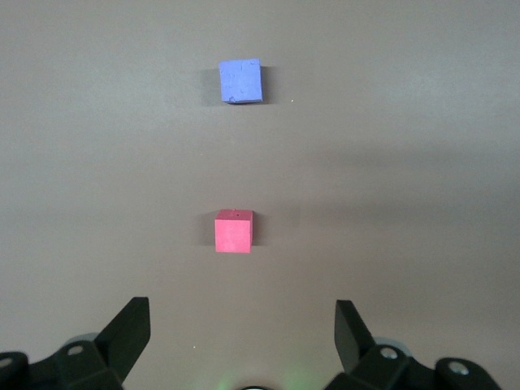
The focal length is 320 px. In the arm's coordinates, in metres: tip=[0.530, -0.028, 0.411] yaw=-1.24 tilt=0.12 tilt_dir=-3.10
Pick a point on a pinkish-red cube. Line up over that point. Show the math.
Pinkish-red cube: pixel (233, 223)
Spot straight below the gripper: (264, 187)
Gap right in the image ≈ -0.052 m
Gap up in the image ≈ -0.053 m
Image right, in the arm's axes = (cos(yaw), sin(yaw)) = (cos(-1.24), sin(-1.24)) = (0.325, -0.946)
Image up, in the arm's axes = (-sin(yaw), cos(yaw)) = (0.946, 0.325)
Move = gap right × image right + gap up × image up = -0.052 × (0.325, -0.946) + (-0.053) × (0.946, 0.325) = (-0.067, 0.032) m
Target = tip + move = (0.530, -0.028) + (-0.067, 0.032) = (0.463, 0.004) m
Length of the move = √((-0.067)² + 0.032²) = 0.074 m
Lined up to begin with (within 0.02 m)? 0.074 ≥ 0.02, so no
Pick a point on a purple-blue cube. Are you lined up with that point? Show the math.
Purple-blue cube: pixel (240, 76)
Spot straight below the gripper: (264, 187)
Gap right in the image ≈ -0.030 m
Gap up in the image ≈ 0.180 m
Image right, in the arm's axes = (cos(yaw), sin(yaw)) = (cos(-1.24), sin(-1.24)) = (0.325, -0.946)
Image up, in the arm's axes = (-sin(yaw), cos(yaw)) = (0.946, 0.325)
Move = gap right × image right + gap up × image up = -0.030 × (0.325, -0.946) + 0.180 × (0.946, 0.325) = (0.161, 0.087) m
Target = tip + move = (0.530, -0.028) + (0.161, 0.087) = (0.691, 0.059) m
Length of the move = √(0.161² + 0.087²) = 0.183 m
Lined up (within 0.02 m)? 0.183 ≥ 0.02, so no
